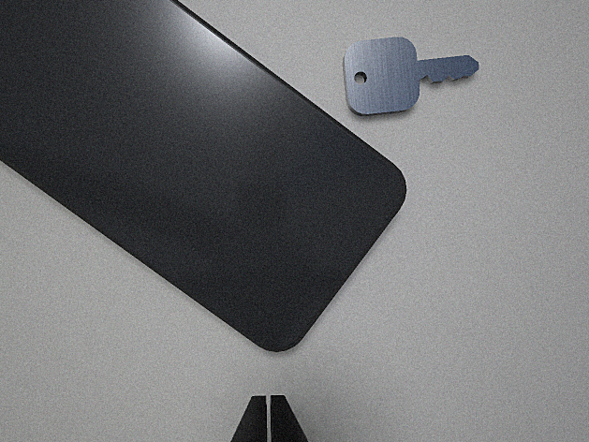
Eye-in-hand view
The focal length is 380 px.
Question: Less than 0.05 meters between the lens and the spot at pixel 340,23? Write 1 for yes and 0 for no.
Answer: 0

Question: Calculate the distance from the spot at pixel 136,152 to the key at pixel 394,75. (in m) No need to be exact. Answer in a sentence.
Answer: The real-world distance between the spot at pixel 136,152 and the key at pixel 394,75 is approximately 0.08 meters.

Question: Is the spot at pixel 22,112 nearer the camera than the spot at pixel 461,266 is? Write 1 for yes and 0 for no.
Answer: 1

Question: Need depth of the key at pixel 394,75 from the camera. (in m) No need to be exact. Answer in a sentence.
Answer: The key at pixel 394,75 lies at roughly 0.12 meters from the camera.

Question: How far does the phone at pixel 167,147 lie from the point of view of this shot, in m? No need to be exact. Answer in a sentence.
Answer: Measured from the camera, the phone at pixel 167,147 is 0.11 meters away.

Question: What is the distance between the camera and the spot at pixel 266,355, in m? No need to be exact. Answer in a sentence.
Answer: The scene depth at the spot at pixel 266,355 is 0.13 meters.

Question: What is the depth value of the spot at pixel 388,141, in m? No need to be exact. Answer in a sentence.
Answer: From the viewpoint of this photo, the spot at pixel 388,141 is 0.13 meters away.

